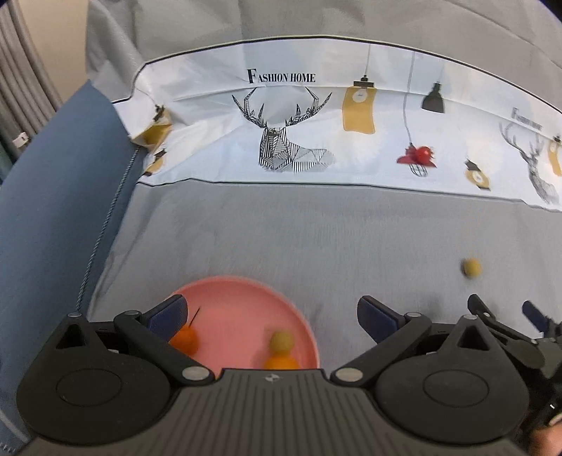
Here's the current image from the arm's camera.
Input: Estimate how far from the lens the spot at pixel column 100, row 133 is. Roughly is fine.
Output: 32 cm from the camera.
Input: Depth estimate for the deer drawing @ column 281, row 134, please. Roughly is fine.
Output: 43 cm.
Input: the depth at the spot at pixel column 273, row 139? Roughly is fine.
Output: I'd estimate 43 cm.
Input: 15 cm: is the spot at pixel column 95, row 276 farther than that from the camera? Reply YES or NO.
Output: YES
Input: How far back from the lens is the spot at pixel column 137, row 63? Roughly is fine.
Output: The camera is 33 cm from the spot at pixel column 137, row 63.
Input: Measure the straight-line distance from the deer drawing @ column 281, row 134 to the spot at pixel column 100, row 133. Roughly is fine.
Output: It comes to 31 cm.
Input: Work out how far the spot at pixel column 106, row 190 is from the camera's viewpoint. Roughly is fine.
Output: I'd estimate 34 cm.
